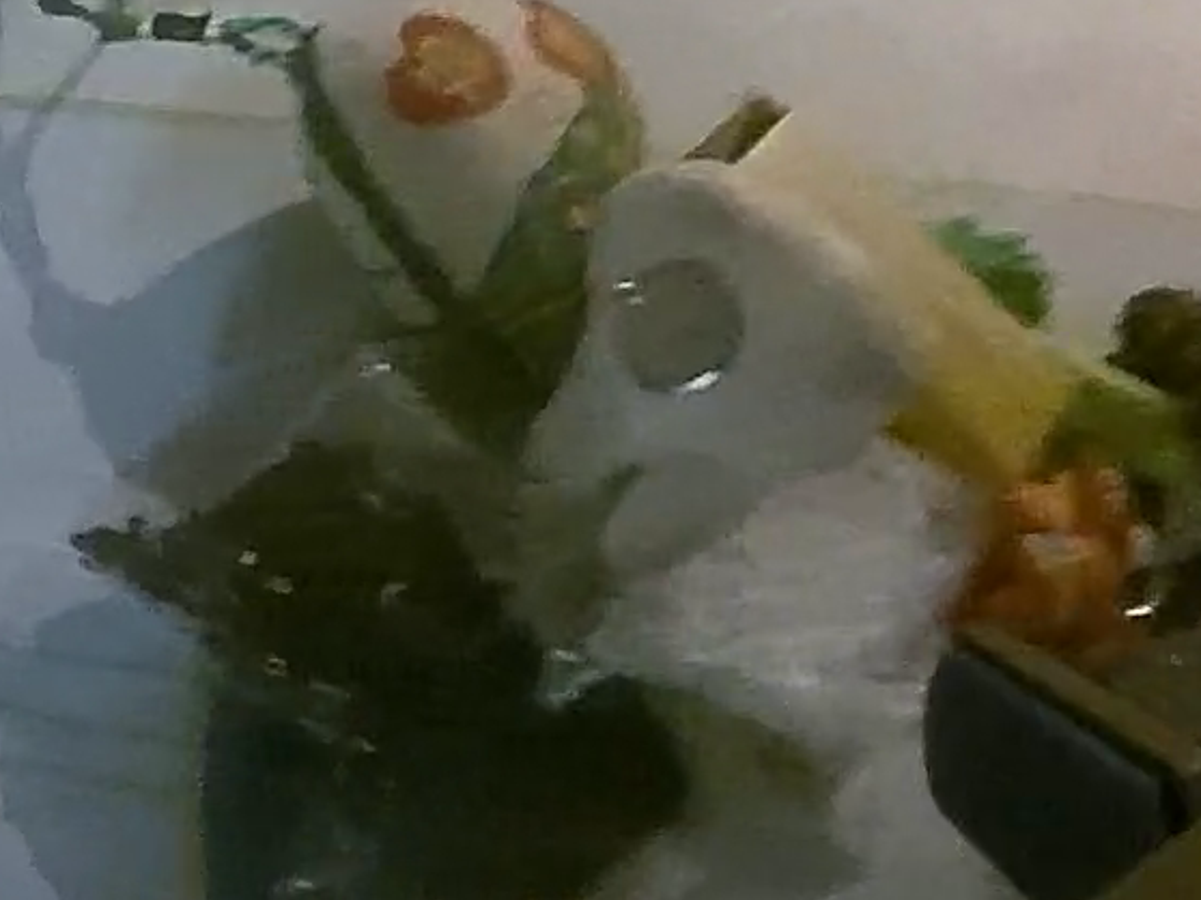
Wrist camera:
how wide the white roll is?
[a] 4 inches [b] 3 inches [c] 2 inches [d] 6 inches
c
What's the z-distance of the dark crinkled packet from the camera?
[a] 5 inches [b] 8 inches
b
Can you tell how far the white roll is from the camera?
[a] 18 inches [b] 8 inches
b
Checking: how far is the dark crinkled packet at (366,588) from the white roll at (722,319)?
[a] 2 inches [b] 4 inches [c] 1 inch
a
